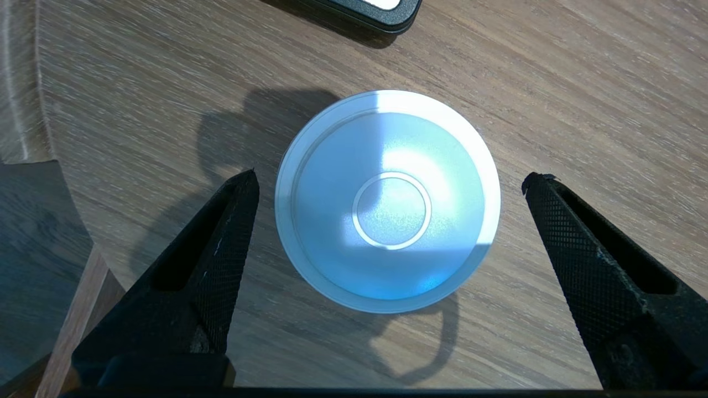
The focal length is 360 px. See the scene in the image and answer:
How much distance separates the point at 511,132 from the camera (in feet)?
0.57

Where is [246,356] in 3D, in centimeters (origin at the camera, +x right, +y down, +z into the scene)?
(-5.7, 8.3, 18.5)

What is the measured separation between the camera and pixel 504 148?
175 millimetres

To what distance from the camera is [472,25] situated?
16.9 centimetres

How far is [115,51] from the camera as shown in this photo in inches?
6.64

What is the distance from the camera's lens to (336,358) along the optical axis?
0.18m

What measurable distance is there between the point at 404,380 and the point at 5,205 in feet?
3.07

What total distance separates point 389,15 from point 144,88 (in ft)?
0.40

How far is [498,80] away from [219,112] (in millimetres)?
136

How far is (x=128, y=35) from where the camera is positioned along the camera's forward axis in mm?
168

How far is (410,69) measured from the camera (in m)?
0.17

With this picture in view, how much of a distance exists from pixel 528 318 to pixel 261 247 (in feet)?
0.47

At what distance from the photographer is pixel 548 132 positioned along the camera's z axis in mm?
174

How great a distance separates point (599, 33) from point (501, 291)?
135 mm

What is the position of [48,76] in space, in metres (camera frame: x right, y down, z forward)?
(-0.148, -0.060, 0.169)

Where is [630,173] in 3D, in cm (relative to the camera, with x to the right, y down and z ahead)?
(13.8, -1.3, 17.6)

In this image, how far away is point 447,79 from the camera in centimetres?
17.1

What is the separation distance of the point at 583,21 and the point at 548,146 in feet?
0.20
